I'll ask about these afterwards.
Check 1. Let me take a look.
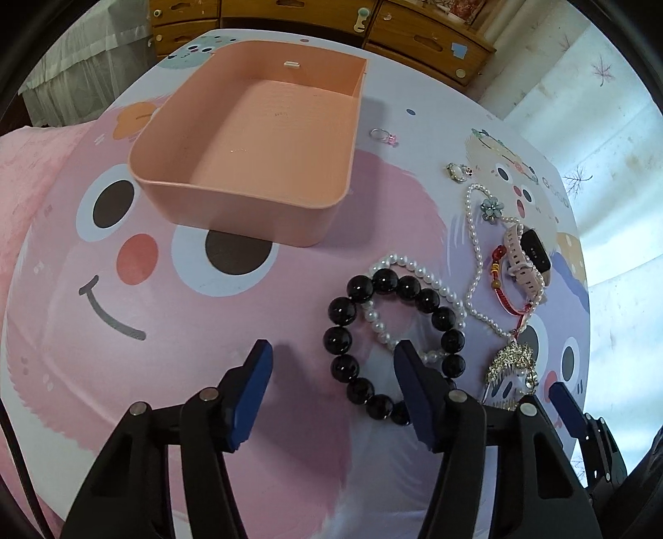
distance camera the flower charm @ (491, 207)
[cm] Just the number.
20.0
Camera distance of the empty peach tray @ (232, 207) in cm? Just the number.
11.4
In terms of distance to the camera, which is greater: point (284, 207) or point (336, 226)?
point (336, 226)
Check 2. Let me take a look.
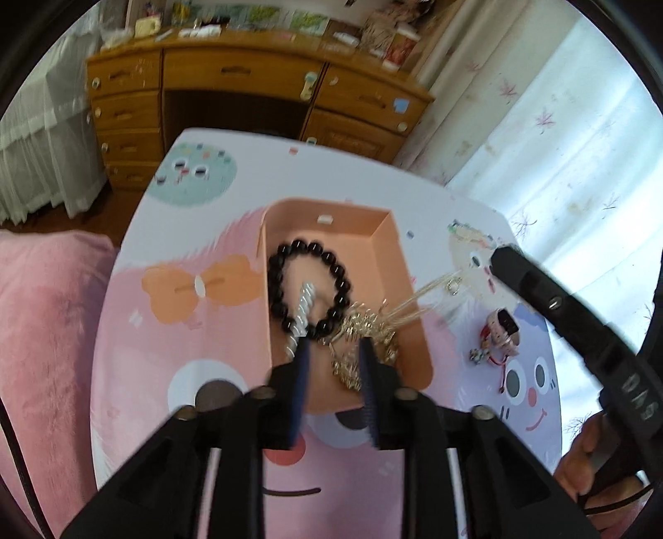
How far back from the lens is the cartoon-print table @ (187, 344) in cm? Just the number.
17.9
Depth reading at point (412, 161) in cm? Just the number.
74.7
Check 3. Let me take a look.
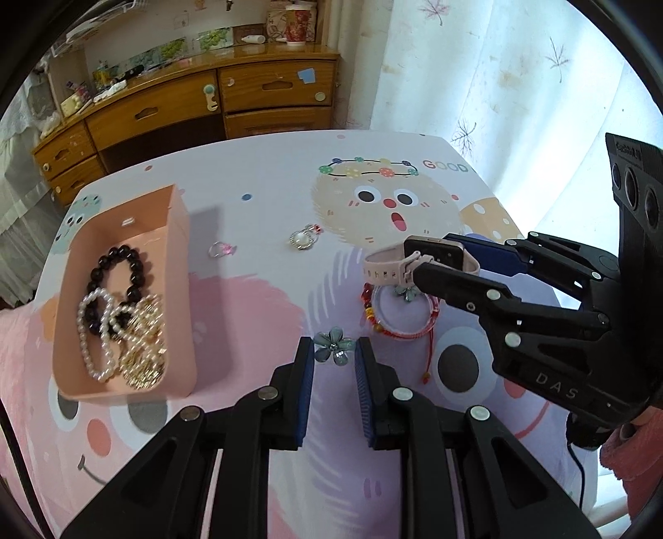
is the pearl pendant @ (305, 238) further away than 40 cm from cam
no
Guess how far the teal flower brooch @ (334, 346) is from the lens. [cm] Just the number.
13.5
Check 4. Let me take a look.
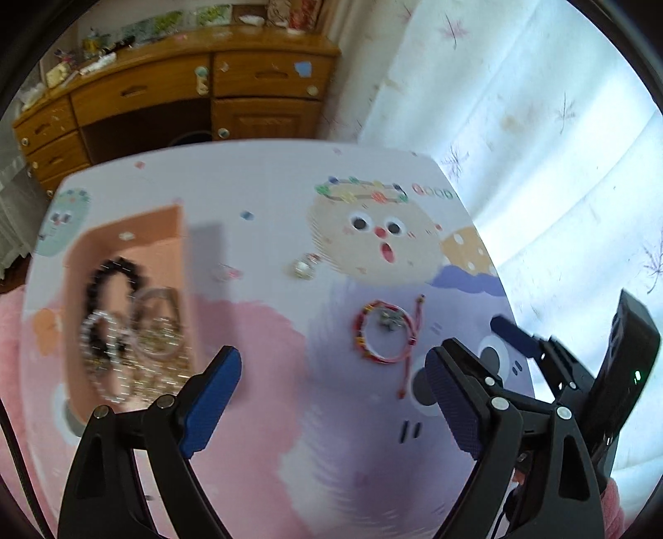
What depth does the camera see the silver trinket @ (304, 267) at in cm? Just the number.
24.9
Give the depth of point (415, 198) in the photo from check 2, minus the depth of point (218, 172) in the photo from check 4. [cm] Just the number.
8.9
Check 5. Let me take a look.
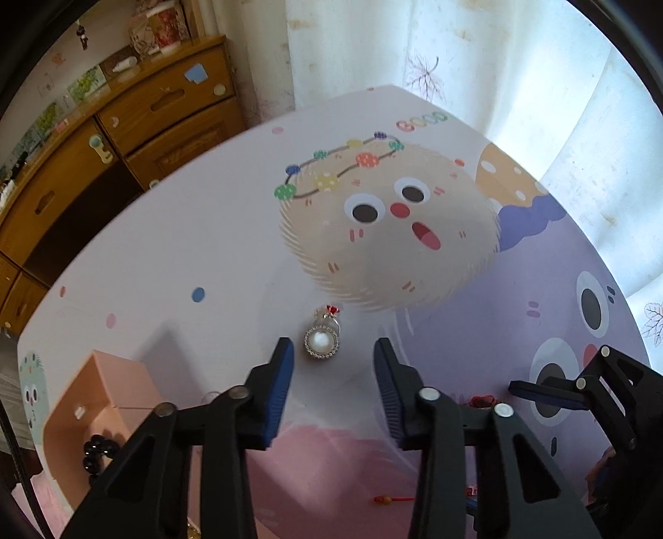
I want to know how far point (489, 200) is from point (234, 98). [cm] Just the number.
64.4
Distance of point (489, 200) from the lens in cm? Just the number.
18.6
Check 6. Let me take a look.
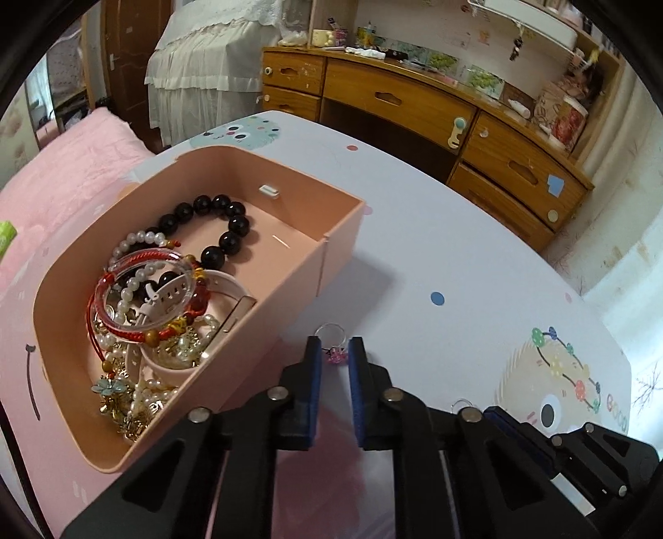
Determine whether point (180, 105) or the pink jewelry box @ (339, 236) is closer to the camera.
pink jewelry box @ (339, 236)
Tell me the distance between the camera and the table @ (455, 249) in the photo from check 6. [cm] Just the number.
18.9
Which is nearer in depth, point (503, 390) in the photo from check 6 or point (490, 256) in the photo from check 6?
point (503, 390) in the photo from check 6
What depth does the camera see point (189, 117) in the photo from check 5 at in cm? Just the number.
47.0
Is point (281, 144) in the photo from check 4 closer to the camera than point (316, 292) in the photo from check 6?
no
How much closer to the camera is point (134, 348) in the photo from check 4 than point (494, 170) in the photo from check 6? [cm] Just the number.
33.9
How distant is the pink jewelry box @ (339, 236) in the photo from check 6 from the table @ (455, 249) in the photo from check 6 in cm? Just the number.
11.8
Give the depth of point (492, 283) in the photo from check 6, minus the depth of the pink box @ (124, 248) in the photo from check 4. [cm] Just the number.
-2.6
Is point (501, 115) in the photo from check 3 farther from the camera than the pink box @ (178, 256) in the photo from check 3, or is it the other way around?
point (501, 115) in the photo from check 3
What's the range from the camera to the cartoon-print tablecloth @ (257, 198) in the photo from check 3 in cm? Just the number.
25.2
